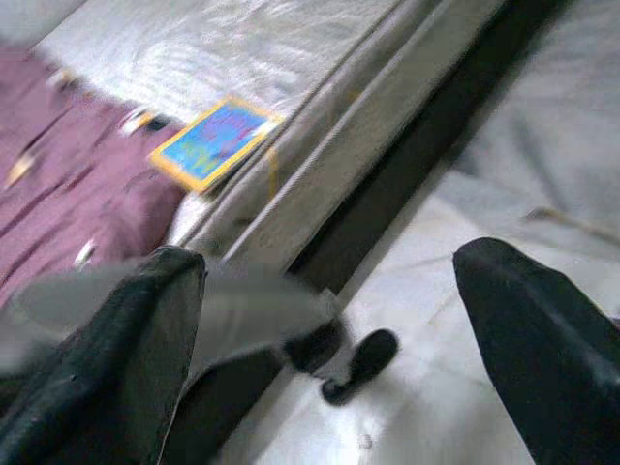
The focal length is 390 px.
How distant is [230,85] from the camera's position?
0.80 metres

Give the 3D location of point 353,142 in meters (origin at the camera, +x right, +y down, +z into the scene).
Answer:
(0.073, -0.152, 0.701)

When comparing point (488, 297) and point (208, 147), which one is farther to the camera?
point (208, 147)

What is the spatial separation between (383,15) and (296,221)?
396 mm

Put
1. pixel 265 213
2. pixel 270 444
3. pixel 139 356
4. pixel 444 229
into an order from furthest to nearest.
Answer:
pixel 444 229
pixel 270 444
pixel 265 213
pixel 139 356

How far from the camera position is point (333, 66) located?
2.223 feet

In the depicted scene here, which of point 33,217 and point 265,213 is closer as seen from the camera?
point 265,213

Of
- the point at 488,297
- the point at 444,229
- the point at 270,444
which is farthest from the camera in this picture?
the point at 444,229

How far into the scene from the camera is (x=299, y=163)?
0.66 m

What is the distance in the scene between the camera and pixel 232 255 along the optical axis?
632 millimetres

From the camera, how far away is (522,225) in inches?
31.84

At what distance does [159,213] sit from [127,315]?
0.57 meters

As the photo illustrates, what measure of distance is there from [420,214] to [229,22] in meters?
0.65

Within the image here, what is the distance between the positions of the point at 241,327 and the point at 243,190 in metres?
0.33

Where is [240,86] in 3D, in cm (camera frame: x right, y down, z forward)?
(-14.0, -28.1, 78.1)

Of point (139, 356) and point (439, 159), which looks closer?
point (139, 356)

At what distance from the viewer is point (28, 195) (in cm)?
83.9

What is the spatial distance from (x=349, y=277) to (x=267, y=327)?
0.53 m

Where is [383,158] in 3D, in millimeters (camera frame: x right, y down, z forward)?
(142, -140, 787)

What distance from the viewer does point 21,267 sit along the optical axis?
0.70 meters

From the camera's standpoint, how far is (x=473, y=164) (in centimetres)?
92.5

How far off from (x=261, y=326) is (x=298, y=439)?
1.634ft

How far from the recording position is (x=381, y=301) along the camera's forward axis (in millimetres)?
830
